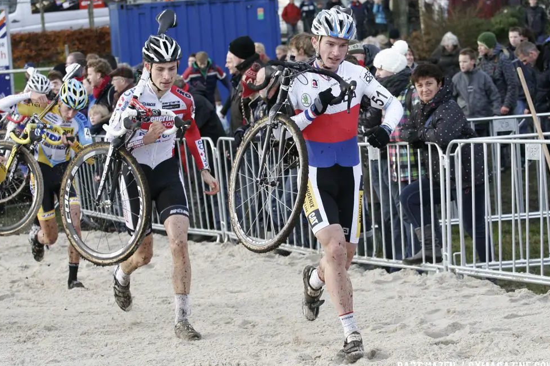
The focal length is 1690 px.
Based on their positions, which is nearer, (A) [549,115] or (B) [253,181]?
(B) [253,181]

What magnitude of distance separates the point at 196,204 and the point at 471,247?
430 cm

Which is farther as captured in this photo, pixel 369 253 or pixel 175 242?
pixel 369 253

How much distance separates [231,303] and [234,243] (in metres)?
4.12

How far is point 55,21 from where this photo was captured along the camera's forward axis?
49.0m

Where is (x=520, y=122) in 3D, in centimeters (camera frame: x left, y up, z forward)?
(-316, 78, 2174)

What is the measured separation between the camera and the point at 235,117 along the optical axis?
18.8 metres

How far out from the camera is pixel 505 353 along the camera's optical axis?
11.7 m

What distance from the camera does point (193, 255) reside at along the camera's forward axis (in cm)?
1958

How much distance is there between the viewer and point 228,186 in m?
12.6

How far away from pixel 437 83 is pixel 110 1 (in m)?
33.2

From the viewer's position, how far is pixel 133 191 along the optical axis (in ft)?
44.0

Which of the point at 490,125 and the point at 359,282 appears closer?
the point at 359,282

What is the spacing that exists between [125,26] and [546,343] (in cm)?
2178

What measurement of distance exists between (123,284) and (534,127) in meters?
8.99

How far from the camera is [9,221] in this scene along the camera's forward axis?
1712 cm

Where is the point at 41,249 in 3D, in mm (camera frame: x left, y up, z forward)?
(2563, -734, 18520)

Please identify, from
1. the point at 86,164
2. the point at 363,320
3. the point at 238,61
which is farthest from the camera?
the point at 86,164

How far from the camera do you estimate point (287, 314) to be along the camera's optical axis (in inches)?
587

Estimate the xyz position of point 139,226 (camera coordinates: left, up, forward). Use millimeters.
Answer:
(1019, -332, 12742)

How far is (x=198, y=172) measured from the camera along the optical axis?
20767 mm

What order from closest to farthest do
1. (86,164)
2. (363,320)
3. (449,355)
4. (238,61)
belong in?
(449,355)
(363,320)
(238,61)
(86,164)

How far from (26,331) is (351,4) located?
29652mm
